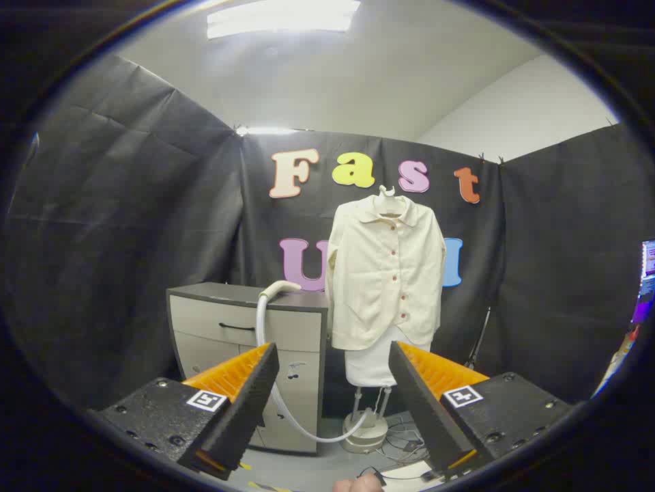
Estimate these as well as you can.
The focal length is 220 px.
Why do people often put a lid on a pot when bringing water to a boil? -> A lid traps heat so the water boils sooner.
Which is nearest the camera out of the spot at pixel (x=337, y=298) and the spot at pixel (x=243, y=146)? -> The spot at pixel (x=337, y=298)
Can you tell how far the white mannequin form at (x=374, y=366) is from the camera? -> Around 654 mm
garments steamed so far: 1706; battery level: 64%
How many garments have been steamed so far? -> 1706 garments
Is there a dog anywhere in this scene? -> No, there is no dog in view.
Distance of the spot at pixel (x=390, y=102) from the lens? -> Around 1531 mm
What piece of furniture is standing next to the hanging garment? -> A cabinet with a drawer
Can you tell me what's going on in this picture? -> A two-jawed gripper faces a cream button-up garment on a stand beside a cabinet, with black sheeting and colourful letters behind.
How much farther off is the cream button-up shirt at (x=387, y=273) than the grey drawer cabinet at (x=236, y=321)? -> Around 191 mm
